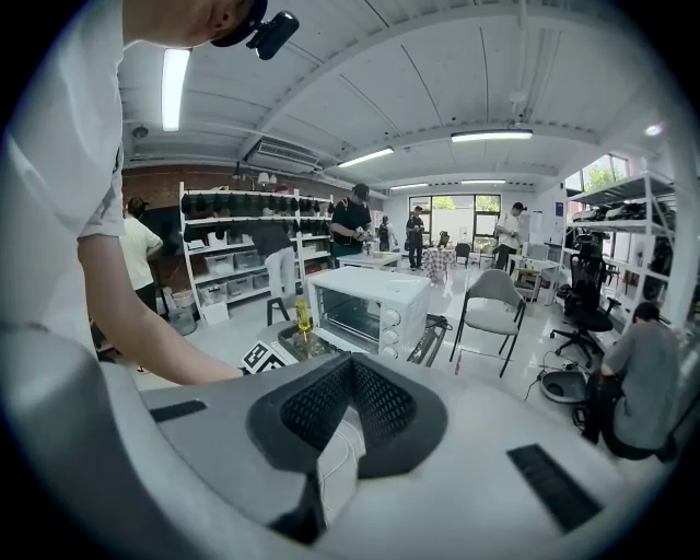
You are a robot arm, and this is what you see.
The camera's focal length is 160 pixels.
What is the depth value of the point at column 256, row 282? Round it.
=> 289 centimetres
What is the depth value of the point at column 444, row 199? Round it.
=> 550 centimetres
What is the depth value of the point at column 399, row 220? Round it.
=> 609 centimetres
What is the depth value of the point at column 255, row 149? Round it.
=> 236 centimetres
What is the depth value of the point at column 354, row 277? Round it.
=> 65 centimetres
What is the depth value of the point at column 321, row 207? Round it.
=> 391 centimetres
